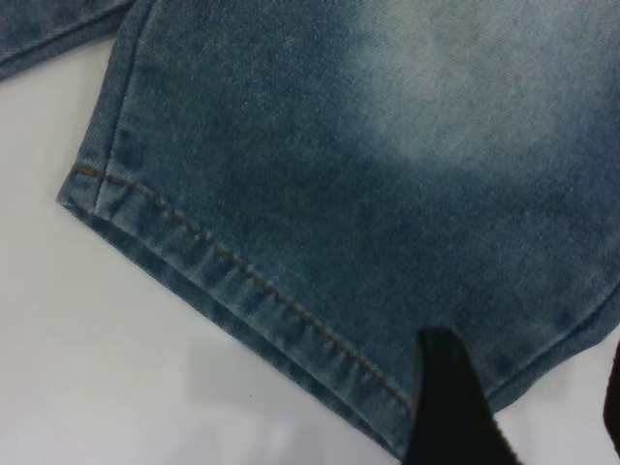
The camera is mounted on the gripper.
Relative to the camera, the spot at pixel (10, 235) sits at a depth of 22.9 cm.
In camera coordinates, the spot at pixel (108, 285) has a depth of 23.2 cm.
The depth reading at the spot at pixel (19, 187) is 22.7 cm.
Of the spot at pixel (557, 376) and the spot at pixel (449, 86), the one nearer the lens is the spot at pixel (449, 86).
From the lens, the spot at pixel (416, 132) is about 21.2 cm away.
